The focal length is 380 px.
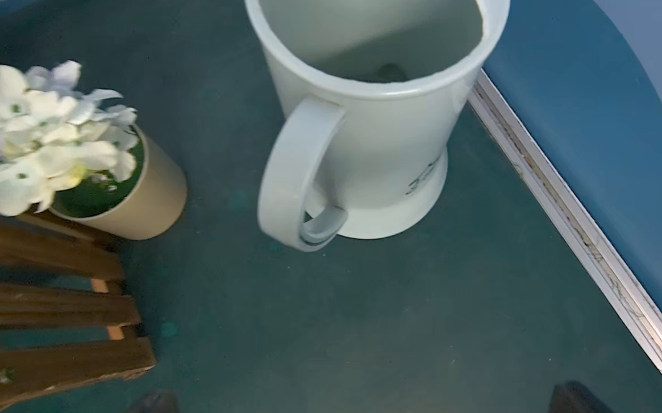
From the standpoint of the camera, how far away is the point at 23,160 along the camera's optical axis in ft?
0.757

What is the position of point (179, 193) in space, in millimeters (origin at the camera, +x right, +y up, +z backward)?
(-136, 12, -351)

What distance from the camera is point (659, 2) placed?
223mm

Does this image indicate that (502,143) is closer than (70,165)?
No

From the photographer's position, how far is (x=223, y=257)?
35.0cm

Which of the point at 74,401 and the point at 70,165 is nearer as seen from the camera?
the point at 70,165

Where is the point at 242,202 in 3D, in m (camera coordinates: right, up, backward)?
(-0.082, 0.004, -0.363)

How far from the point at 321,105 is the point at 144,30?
0.364 m

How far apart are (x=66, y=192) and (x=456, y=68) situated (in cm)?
27.0

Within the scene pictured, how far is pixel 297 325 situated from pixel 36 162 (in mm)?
212

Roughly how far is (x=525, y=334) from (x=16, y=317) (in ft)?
1.165

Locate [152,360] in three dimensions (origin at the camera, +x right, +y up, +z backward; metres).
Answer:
(-0.146, -0.118, -0.320)

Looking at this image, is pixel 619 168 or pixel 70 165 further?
pixel 619 168

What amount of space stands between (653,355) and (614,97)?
0.198 metres

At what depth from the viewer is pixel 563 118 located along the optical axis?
1.112ft

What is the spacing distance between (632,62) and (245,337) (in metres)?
0.349

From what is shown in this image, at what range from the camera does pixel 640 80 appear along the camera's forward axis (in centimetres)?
25.3

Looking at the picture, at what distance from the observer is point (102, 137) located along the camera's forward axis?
0.808 feet

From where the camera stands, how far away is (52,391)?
0.218 m

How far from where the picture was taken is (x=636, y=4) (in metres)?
0.236

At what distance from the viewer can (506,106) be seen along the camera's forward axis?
384 millimetres
